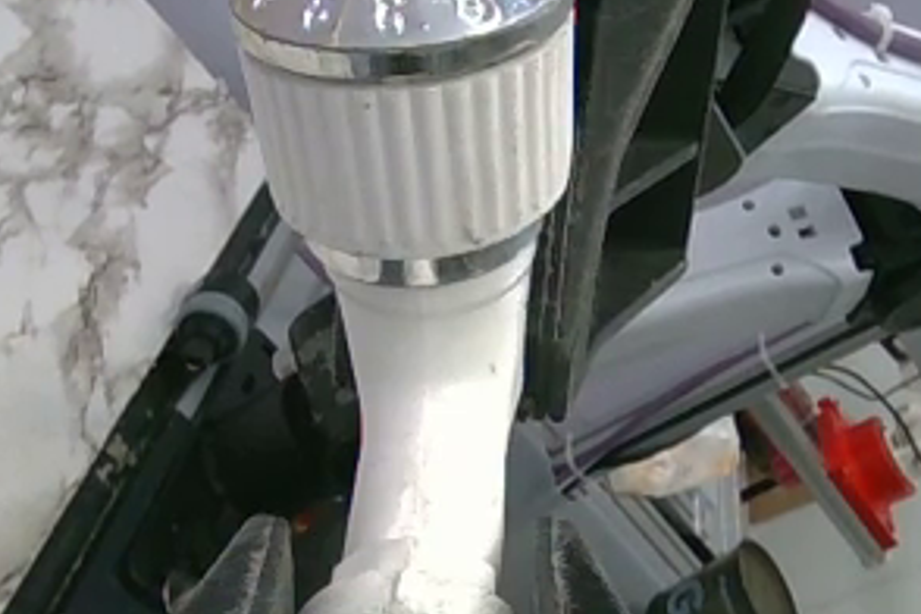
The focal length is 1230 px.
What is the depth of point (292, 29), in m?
0.124
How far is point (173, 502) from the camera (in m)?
0.580
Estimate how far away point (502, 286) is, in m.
0.145
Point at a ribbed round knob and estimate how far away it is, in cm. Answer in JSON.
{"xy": [408, 23], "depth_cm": 12.2}
